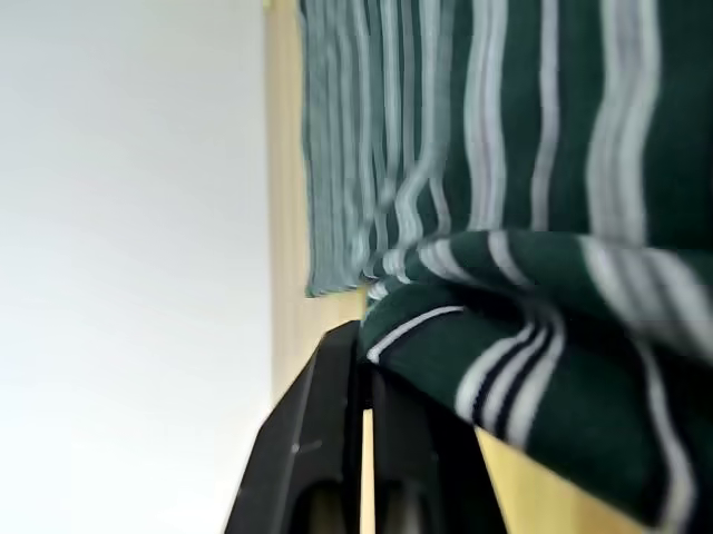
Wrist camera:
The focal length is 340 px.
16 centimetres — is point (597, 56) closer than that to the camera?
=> yep
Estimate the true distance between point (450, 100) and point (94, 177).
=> 672 millimetres or so.
